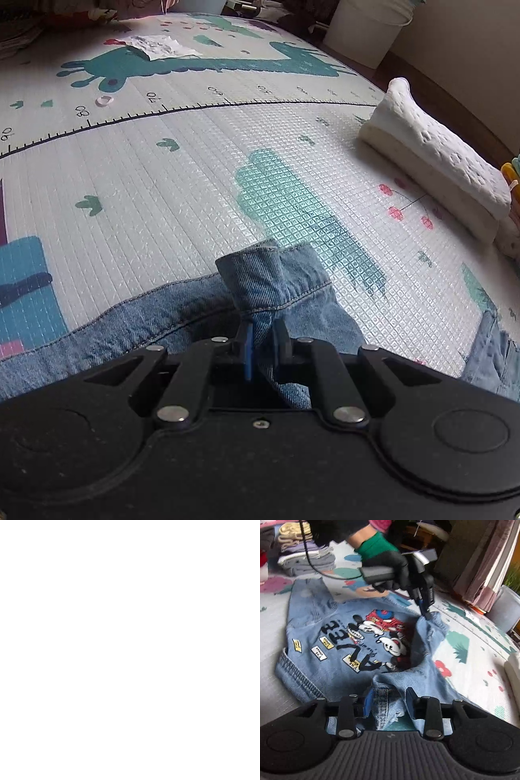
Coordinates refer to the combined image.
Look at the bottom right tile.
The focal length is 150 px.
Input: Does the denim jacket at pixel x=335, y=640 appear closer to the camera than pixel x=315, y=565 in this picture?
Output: yes
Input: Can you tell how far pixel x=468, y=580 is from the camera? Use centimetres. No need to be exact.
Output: 85 cm
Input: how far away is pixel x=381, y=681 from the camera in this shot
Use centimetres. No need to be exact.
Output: 15 cm
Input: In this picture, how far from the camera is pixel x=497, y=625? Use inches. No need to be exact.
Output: 41 in
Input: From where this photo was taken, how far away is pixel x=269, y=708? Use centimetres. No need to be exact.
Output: 13 cm
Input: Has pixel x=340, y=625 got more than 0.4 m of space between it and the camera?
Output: no
